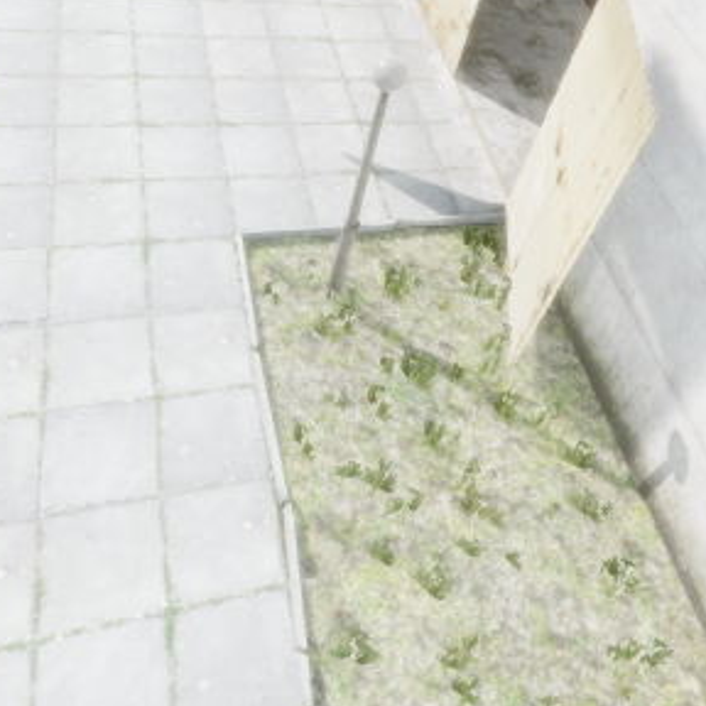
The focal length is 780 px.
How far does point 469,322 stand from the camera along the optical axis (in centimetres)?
948

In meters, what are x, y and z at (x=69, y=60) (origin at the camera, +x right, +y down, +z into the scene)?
(-3.90, -4.11, 10.75)

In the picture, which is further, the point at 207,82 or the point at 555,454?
the point at 207,82

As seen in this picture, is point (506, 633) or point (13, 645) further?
point (506, 633)

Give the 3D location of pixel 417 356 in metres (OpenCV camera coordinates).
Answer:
(0.78, -0.02, 9.11)

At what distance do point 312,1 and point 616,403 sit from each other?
8.31 m

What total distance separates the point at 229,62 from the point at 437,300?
16.3 feet

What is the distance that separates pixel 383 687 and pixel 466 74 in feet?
28.6

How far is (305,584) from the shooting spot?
766 centimetres

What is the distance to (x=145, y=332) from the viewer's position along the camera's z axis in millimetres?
8725

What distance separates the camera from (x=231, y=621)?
24.4 feet

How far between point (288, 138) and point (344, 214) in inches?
60.0

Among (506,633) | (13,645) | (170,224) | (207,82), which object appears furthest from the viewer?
(207,82)

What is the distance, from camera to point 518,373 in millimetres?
8660

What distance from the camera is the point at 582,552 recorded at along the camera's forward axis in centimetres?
820

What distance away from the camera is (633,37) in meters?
6.53

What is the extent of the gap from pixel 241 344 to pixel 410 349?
6.18 feet

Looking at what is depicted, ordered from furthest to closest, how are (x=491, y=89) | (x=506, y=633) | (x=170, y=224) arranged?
(x=491, y=89) → (x=170, y=224) → (x=506, y=633)

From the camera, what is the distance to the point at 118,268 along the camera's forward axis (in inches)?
358

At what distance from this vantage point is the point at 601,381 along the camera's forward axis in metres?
9.05

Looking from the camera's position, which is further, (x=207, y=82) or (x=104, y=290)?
(x=207, y=82)

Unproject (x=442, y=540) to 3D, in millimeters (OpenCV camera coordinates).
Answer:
(911, 1712, 8055)

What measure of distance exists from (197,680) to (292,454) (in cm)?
202
